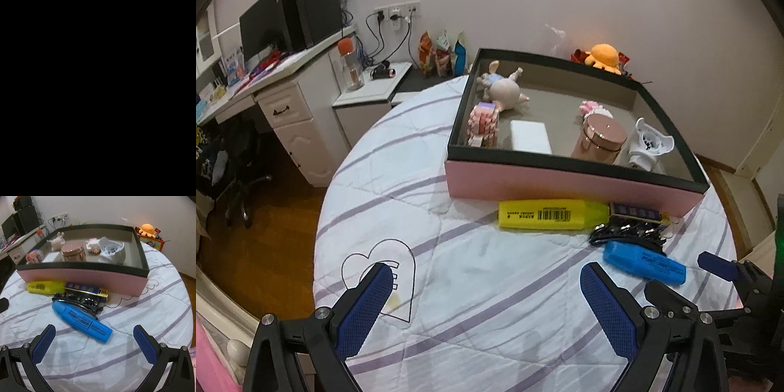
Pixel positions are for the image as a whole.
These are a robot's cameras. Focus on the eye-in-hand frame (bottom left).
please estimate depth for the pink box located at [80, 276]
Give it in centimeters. 14.5 cm
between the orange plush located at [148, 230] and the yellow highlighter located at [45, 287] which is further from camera the orange plush
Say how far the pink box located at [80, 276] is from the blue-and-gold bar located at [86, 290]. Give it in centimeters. 2.5 cm
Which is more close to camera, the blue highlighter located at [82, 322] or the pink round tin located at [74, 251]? the blue highlighter
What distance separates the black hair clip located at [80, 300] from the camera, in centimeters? 14.9 cm
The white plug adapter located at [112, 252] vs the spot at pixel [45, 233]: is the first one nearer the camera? yes
